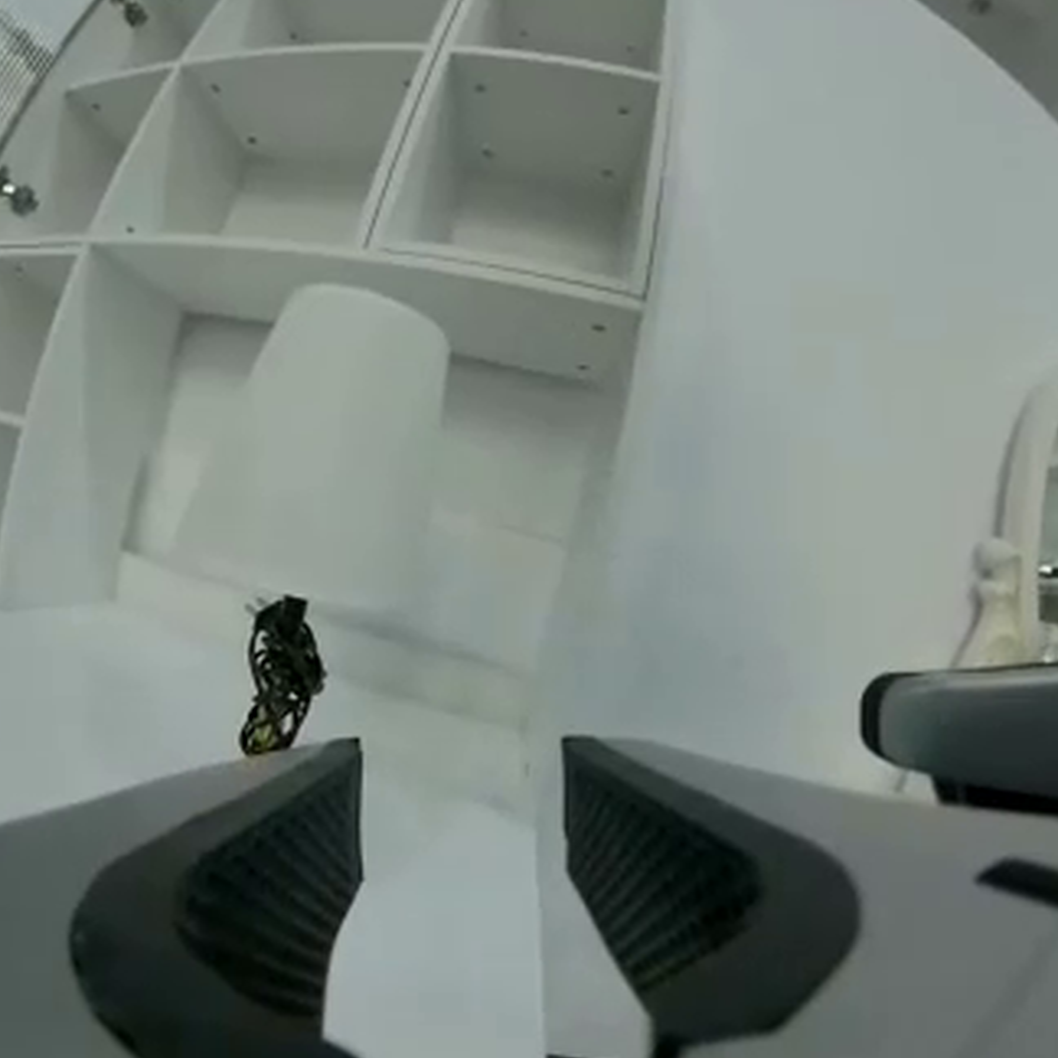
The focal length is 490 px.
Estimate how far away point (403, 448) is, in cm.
26.9
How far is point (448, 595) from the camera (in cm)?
68.6
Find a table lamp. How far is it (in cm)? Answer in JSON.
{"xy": [334, 439], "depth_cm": 24.8}
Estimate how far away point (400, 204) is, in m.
0.491
